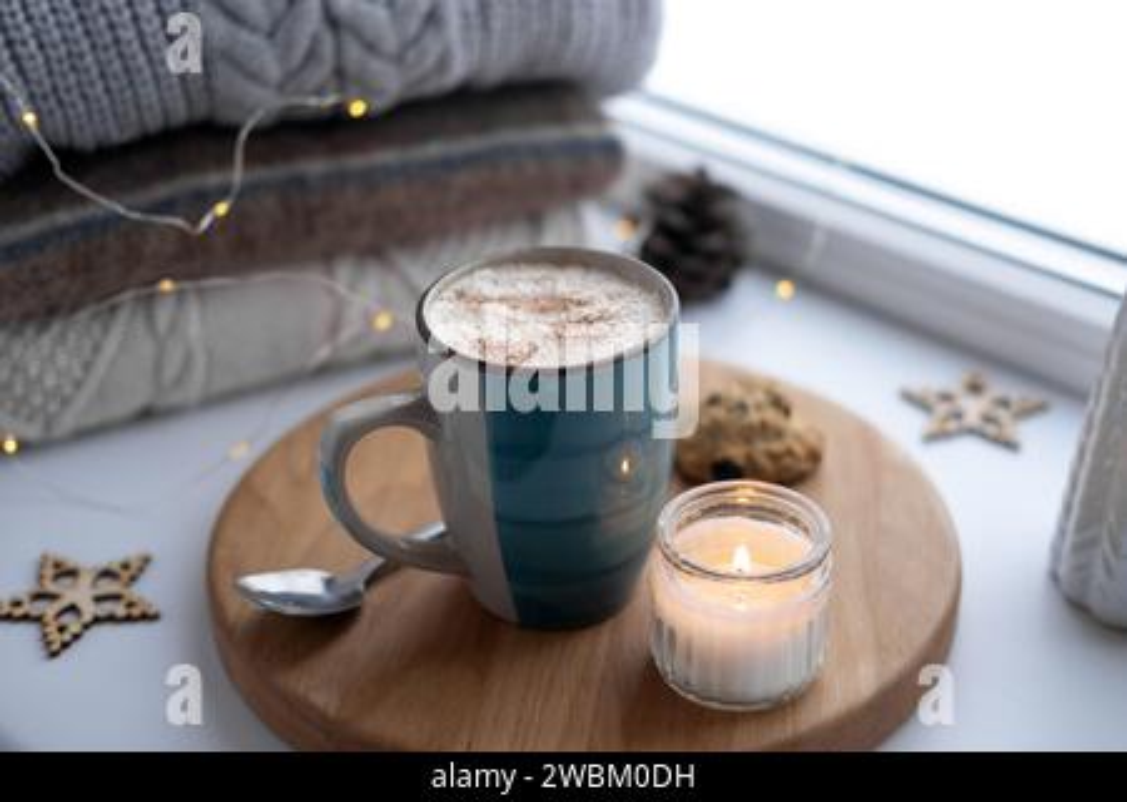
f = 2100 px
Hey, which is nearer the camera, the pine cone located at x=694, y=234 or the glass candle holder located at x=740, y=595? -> glass candle holder
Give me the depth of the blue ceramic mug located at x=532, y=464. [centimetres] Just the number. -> 66.1
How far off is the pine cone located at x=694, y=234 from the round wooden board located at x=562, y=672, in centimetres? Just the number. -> 28.5
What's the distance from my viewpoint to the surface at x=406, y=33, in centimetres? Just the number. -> 78.3
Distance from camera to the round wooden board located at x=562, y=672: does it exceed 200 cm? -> no
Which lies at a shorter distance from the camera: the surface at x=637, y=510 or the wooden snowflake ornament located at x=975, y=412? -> surface at x=637, y=510
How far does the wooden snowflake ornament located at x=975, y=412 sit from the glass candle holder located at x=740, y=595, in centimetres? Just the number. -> 20.0
